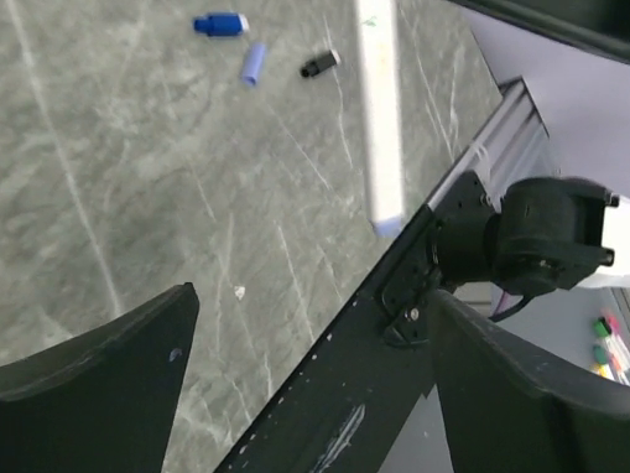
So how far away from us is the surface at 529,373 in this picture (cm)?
It's 8.1 centimeters away.
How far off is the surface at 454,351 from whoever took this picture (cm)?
11.4 centimeters.
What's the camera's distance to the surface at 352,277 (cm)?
Its depth is about 40.1 centimeters.
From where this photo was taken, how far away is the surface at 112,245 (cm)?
Estimated at 28.6 centimeters.
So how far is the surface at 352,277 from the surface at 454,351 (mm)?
They're about 287 millimeters apart.
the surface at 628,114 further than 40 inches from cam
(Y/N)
N
